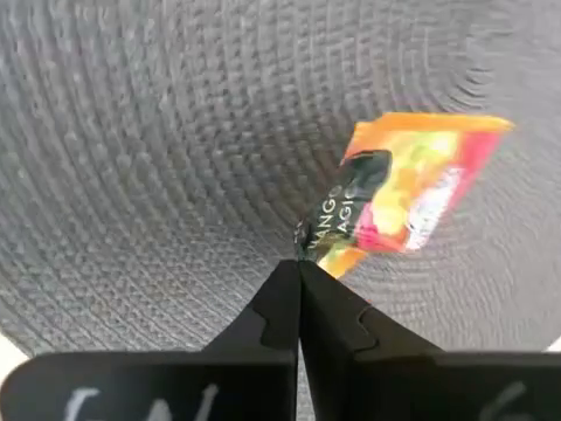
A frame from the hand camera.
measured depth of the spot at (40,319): 109 millimeters.
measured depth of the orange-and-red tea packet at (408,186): 108 millimeters.
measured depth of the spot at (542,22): 149 millimeters.
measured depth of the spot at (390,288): 162 millimeters.
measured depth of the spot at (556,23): 152 millimeters.
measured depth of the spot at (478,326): 198 millimeters.
